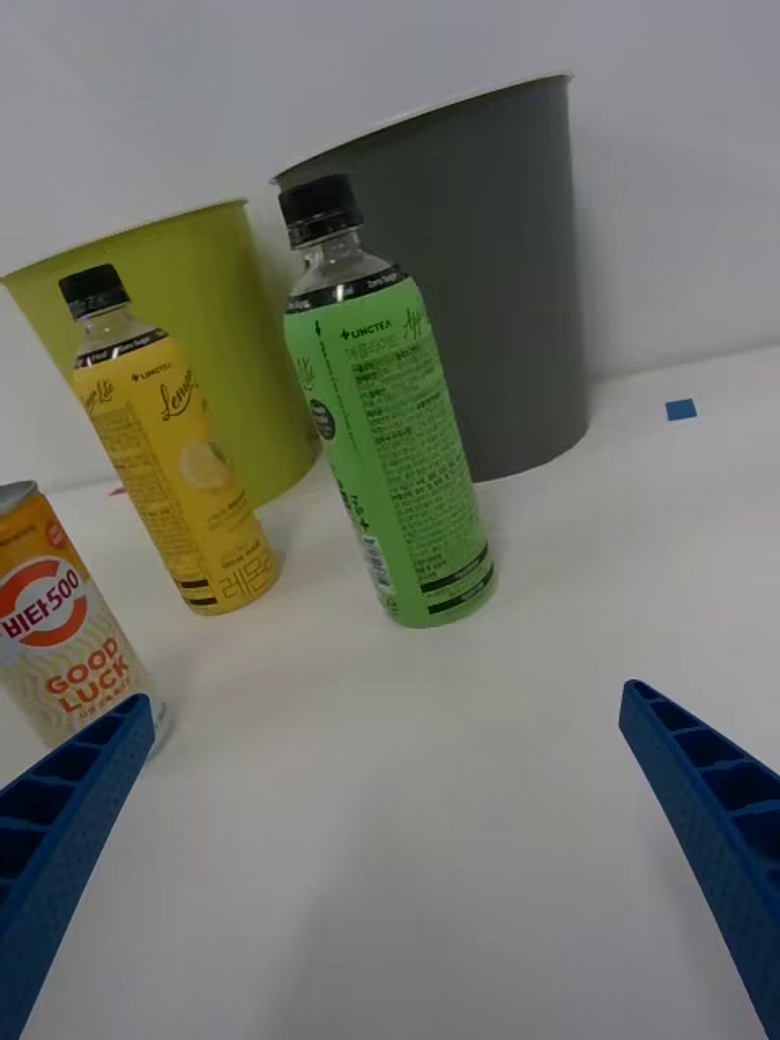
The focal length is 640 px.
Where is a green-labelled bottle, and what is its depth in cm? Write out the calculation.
Position in the image: (390, 429)
Opposite edges: (319, 216), (453, 620)
Apparent span = sqrt((453 - 319)**2 + (620 - 216)**2) = 426 px
True span ~ 19.3 cm
Distance = focal length * true span / apparent span = 640 * 19.3 / 426 = 29.0 cm
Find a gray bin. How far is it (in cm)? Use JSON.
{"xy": [473, 277], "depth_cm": 38.5}
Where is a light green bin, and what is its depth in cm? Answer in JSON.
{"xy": [220, 350], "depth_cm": 48.3}
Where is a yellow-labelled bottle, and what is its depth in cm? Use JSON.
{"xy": [171, 463], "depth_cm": 35.2}
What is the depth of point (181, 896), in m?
0.224
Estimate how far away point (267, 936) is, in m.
0.202
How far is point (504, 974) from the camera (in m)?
0.173
